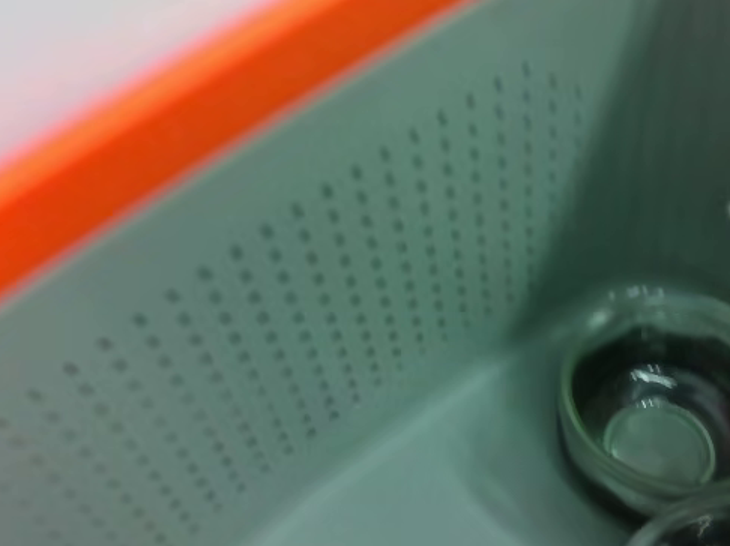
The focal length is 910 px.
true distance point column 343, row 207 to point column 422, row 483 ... 129 mm
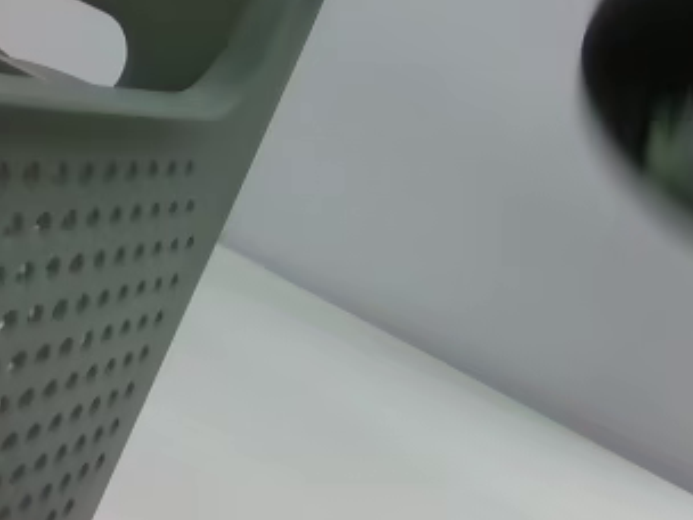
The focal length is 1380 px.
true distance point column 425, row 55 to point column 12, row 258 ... 625 mm
